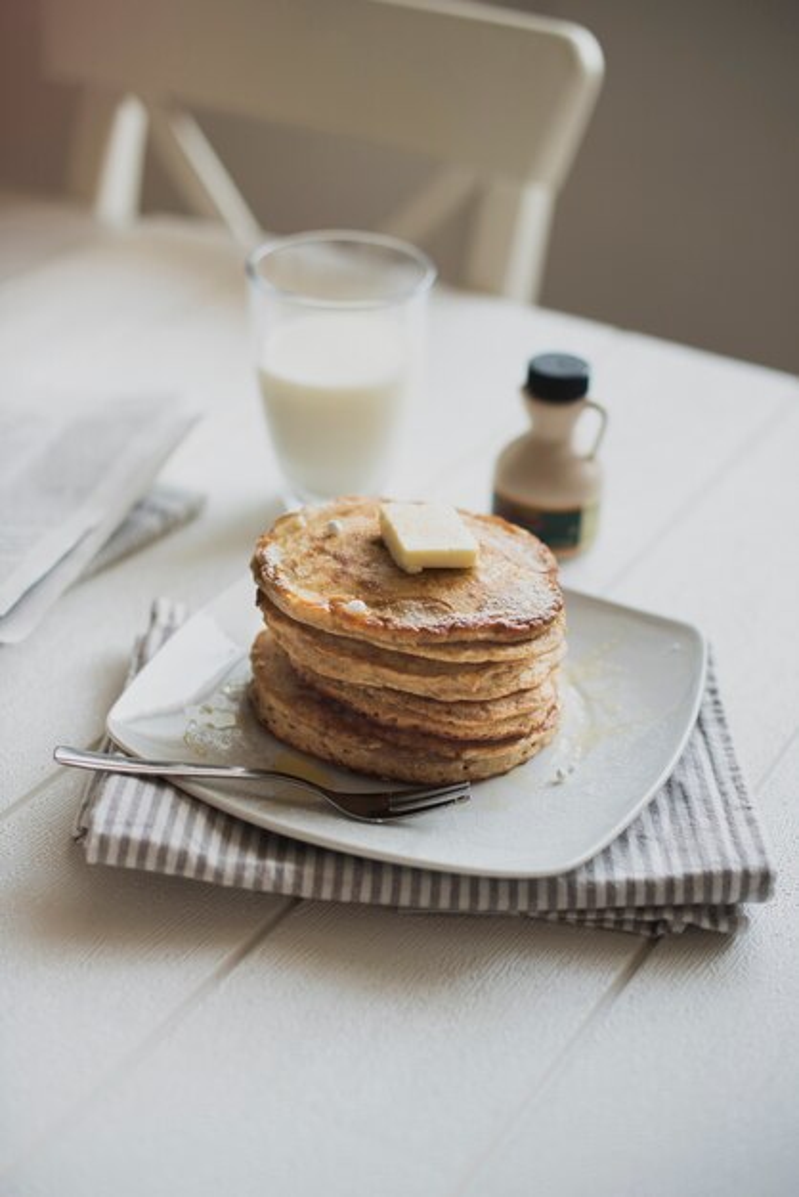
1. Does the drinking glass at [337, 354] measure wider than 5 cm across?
yep
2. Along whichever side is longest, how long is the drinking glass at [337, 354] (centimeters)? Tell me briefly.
Roughly 14.4 cm.
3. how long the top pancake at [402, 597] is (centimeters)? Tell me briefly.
Best guess, 13.5 cm.
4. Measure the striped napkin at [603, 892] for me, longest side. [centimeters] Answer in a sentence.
I make the striped napkin at [603, 892] about 28.1 cm.
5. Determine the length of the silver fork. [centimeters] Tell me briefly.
Approximately 17.2 cm.
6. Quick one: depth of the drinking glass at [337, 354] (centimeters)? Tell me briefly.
Somewhere near 120.2 cm.
